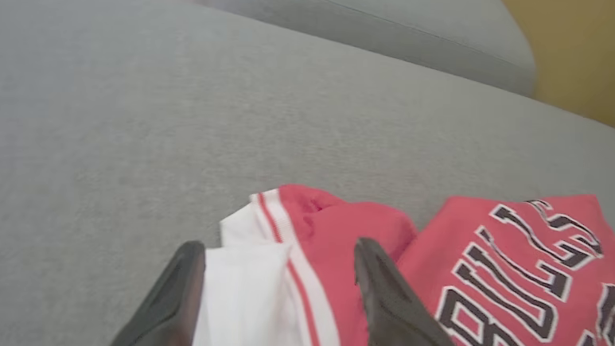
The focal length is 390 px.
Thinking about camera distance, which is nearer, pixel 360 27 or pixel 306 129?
pixel 306 129

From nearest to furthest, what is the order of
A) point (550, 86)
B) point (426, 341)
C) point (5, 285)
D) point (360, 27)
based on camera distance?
point (426, 341) → point (5, 285) → point (360, 27) → point (550, 86)

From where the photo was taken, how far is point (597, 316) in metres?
0.223

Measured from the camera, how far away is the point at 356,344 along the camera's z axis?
180 millimetres

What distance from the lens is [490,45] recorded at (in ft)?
2.306

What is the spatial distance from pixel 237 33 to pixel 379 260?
1.029 feet

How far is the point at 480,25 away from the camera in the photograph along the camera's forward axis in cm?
71.0

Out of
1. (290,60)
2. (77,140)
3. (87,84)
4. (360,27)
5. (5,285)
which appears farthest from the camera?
(360,27)

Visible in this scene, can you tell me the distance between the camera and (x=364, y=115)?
1.115 ft

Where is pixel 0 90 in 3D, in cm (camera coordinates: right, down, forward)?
(-18.3, -5.0, 22.1)

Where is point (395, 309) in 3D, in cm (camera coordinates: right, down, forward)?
(1.8, 2.8, 7.9)

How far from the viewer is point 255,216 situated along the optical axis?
0.219m

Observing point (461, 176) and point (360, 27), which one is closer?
point (461, 176)

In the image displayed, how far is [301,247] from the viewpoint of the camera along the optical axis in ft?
0.685

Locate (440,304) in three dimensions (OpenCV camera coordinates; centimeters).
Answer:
(7.1, 7.0, 20.6)

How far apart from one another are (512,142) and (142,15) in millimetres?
368

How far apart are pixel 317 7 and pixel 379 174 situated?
0.372 meters

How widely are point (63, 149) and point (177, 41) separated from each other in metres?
0.142

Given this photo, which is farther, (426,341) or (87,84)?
(87,84)

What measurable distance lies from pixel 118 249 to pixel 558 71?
852mm

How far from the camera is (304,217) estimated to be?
0.222m

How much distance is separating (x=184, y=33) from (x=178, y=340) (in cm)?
30.3

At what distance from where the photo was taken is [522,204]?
272 millimetres
